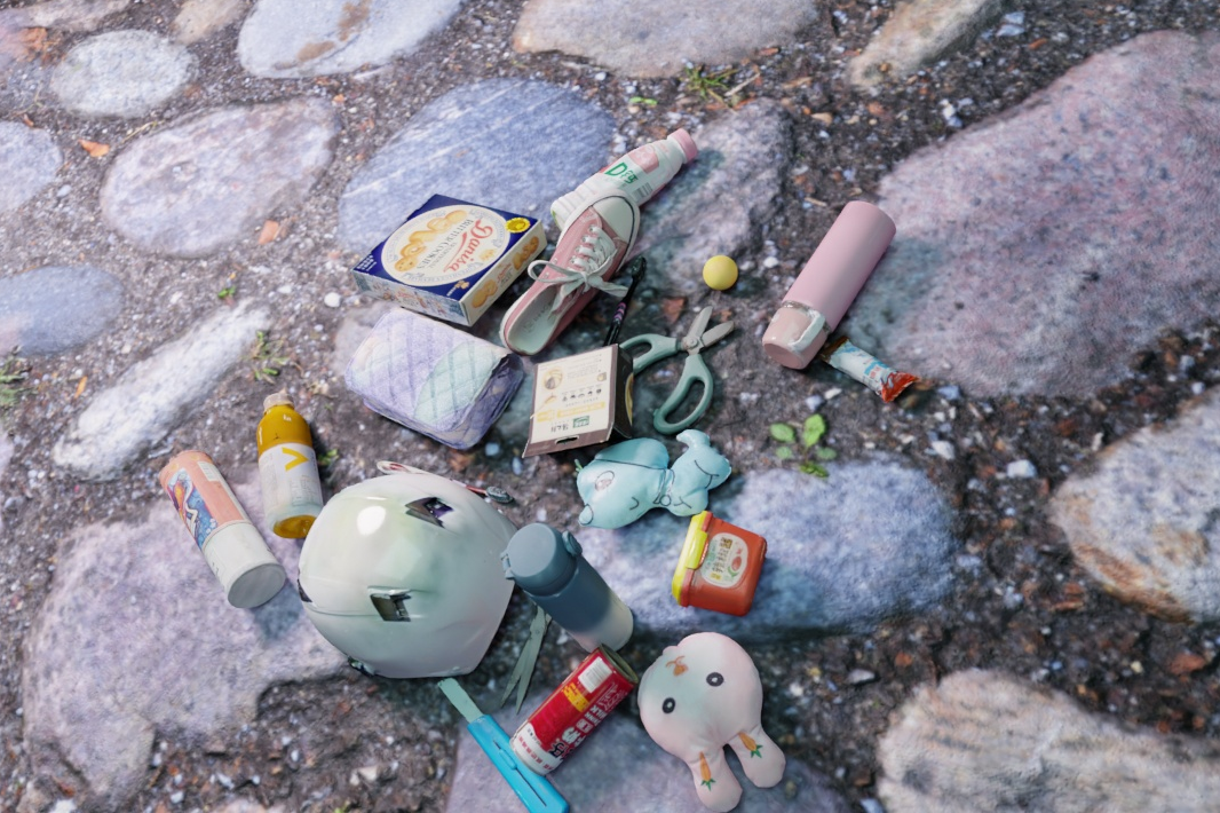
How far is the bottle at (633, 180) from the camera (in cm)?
132.6
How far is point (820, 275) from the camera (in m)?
1.124
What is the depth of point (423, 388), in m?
1.234
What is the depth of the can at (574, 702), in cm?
103.3
